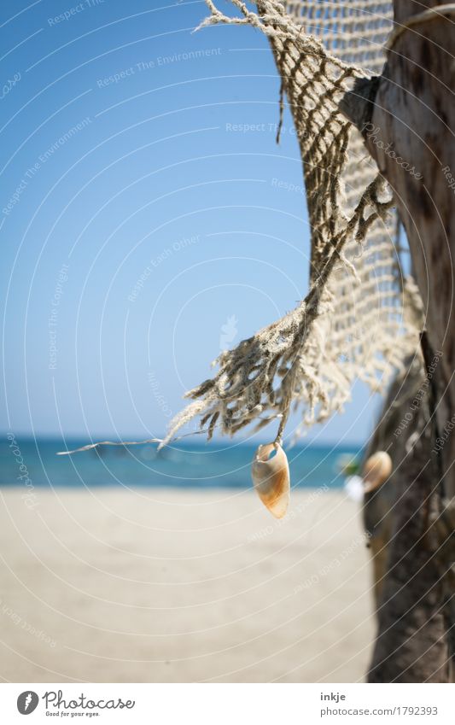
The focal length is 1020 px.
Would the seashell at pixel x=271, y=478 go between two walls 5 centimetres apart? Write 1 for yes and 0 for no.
1

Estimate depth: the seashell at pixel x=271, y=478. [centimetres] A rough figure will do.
59 centimetres.

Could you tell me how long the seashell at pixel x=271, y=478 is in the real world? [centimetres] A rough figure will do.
4 centimetres.

